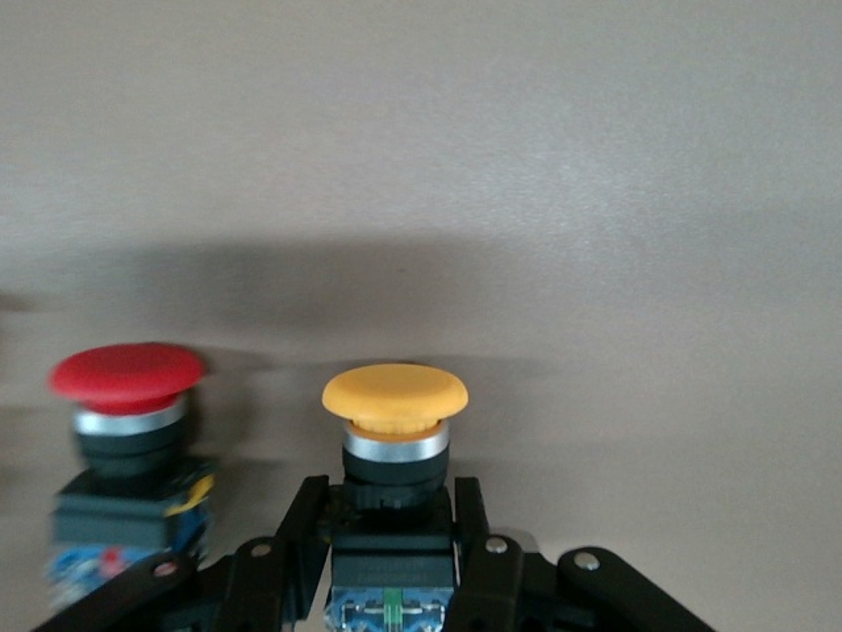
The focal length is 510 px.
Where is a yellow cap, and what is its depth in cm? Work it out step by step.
Pixel: (384, 398)
Edge pixels: (322, 398), (467, 398)
Size in the image = 467 - 322 = 145 px
Actual size ≈ 3.8 cm
Depth = focal length * actual size / size in the image = 510 * 3.8 / 145 = 13.4 cm
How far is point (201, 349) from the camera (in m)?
0.164
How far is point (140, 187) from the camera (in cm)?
15.5
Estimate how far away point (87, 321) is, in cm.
16.1
